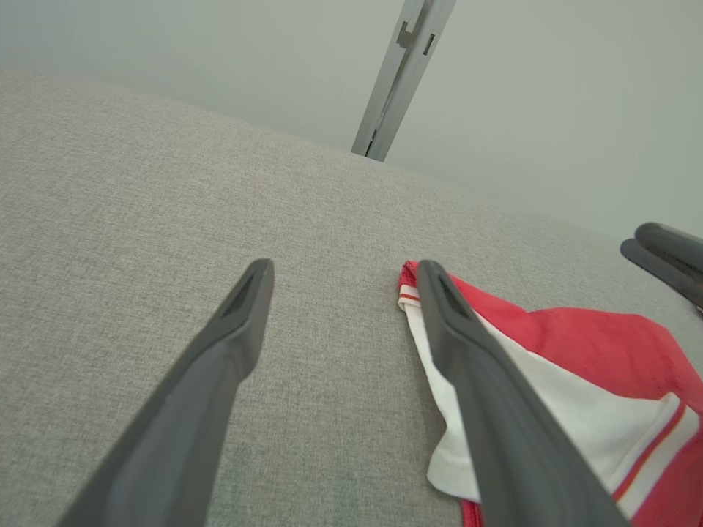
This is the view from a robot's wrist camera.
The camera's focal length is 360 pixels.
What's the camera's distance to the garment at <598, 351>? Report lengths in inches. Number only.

9

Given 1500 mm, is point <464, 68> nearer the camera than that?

Yes.

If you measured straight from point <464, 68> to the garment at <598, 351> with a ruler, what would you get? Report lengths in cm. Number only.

60

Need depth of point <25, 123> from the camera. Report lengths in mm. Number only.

259

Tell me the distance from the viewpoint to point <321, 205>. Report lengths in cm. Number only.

31

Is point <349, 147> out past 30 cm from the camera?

Yes.

